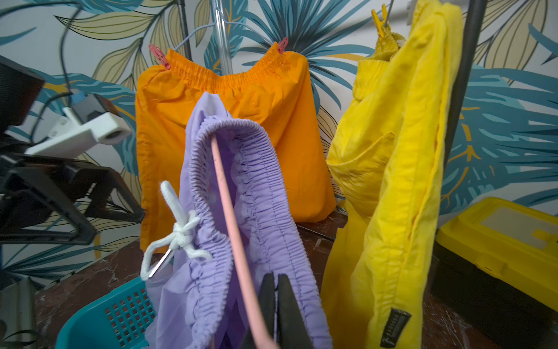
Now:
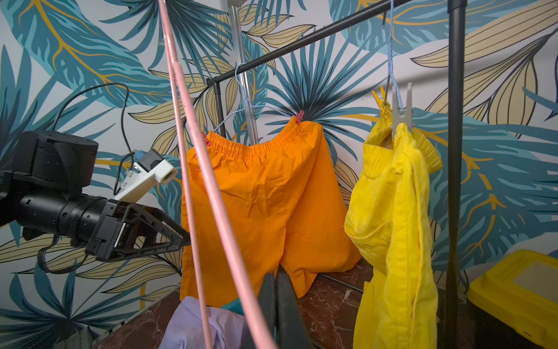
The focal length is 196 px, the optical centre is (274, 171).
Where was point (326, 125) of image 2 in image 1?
[311, 66]
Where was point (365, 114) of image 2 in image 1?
[355, 54]
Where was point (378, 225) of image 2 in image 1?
[373, 140]
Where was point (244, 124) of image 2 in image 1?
[217, 63]
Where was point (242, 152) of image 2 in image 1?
[211, 82]
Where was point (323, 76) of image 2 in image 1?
[313, 4]
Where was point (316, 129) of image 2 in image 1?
[300, 63]
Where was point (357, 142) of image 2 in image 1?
[343, 87]
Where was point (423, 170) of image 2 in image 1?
[458, 37]
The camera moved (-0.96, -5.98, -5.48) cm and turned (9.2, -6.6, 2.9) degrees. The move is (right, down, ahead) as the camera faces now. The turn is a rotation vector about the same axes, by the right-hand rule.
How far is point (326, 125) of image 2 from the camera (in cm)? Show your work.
Match in image 1: (311, 66)
Lens distortion: small, but non-square pixels can throw off triangulation
Estimated depth ≈ 70.0 cm
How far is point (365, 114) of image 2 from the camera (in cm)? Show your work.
Match in image 1: (355, 54)
Lens distortion: small, but non-square pixels can throw off triangulation
Estimated depth ≈ 60.6 cm
